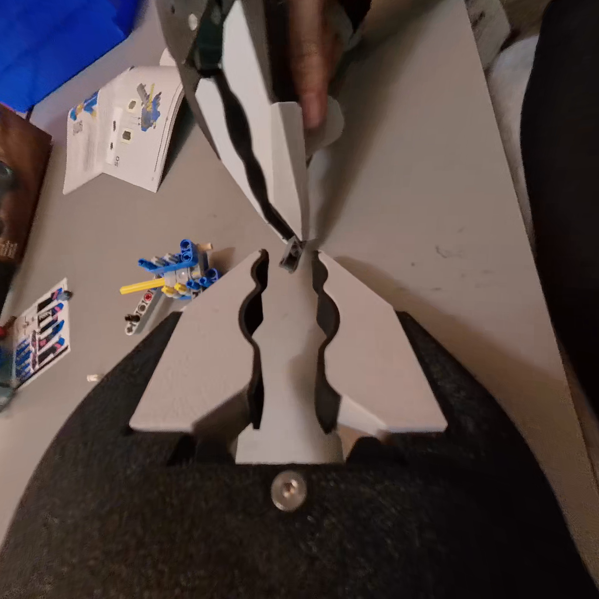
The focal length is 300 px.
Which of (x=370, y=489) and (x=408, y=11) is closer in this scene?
(x=370, y=489)

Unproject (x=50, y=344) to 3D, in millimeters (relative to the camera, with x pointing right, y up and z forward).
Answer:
(-224, -39, 262)

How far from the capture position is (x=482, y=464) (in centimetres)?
6.0

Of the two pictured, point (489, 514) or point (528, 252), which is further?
point (528, 252)

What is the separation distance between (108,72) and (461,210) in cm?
46.8

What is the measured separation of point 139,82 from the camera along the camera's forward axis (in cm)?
26.5

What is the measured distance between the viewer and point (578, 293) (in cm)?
12.0

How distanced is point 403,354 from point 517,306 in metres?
0.075

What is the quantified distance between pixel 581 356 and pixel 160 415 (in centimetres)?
14.8

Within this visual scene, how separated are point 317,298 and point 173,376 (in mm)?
101

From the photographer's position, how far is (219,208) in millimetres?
214

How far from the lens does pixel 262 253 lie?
0.131 metres

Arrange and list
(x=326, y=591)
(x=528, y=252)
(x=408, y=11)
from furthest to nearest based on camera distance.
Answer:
(x=408, y=11) → (x=528, y=252) → (x=326, y=591)

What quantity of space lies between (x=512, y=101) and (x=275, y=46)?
0.423 ft

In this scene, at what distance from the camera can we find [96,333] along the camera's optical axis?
23.9 cm

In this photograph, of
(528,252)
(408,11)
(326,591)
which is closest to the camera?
(326,591)

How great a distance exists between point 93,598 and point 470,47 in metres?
0.249

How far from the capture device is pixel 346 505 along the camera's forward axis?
1.98 inches

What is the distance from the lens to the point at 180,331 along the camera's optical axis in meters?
0.087

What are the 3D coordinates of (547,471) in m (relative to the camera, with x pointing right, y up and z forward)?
(0.087, -0.060, 0.111)

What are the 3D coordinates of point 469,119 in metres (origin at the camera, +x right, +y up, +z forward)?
(0.088, 0.094, 0.152)

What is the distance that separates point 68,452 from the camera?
5.9cm
